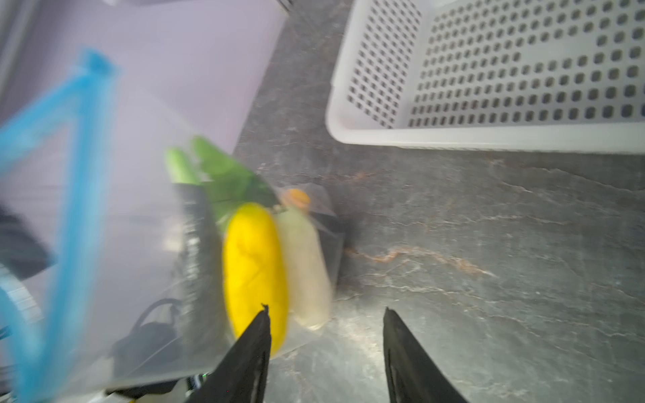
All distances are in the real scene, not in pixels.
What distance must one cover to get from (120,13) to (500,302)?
753 millimetres

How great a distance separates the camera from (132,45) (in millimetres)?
474

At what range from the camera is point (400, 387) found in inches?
3.06

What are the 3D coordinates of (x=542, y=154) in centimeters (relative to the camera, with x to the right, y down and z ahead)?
(19.7, -3.3, 20.6)

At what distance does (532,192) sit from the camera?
0.20 m

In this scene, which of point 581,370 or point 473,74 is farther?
point 473,74

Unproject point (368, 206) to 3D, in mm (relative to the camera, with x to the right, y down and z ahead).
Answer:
(58, 17, 306)

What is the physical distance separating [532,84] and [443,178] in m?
0.11

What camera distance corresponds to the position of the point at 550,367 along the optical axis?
173 millimetres

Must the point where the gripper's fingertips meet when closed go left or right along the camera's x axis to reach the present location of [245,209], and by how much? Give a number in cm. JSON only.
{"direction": "left", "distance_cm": 6.3}

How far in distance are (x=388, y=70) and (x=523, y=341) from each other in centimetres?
28.8

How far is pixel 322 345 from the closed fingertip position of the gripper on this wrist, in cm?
24.8

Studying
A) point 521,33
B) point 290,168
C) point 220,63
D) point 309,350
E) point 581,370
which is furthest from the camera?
point 220,63

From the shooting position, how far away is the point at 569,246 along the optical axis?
182 millimetres

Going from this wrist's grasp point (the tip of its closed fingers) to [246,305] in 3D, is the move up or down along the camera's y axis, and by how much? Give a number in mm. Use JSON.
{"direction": "down", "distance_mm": 27}

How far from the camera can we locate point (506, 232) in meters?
0.21

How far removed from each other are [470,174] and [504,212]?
0.152 feet

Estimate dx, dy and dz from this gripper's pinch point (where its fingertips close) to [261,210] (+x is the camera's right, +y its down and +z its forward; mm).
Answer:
(-51, -37, 89)

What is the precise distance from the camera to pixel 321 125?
0.41m

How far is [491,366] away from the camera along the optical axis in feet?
0.63

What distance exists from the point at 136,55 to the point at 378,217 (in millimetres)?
593

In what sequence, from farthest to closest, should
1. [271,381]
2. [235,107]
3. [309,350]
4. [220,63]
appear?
[235,107]
[220,63]
[271,381]
[309,350]

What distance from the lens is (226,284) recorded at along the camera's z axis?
17.5 centimetres

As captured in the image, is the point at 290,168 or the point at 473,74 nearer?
the point at 473,74

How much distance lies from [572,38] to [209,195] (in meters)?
0.34

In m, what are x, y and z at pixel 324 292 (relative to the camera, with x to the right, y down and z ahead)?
(-0.002, 0.094, 0.230)

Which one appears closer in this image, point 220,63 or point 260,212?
point 260,212
